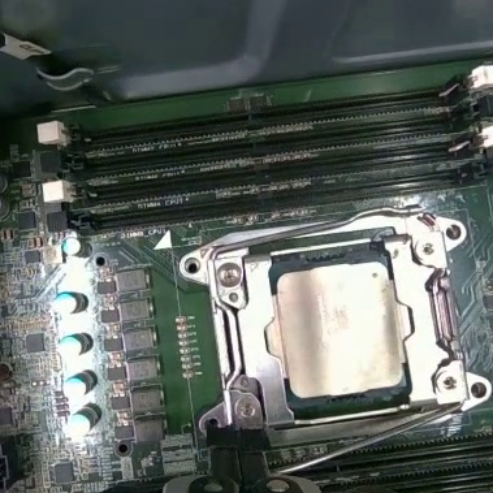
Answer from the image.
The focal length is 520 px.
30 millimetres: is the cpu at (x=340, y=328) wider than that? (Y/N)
Y
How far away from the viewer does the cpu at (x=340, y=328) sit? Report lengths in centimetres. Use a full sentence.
The estimated depth of the cpu at (x=340, y=328) from the camera is 17.7 centimetres.
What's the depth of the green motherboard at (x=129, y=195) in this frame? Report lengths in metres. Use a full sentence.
The green motherboard at (x=129, y=195) is at a depth of 0.187 metres.
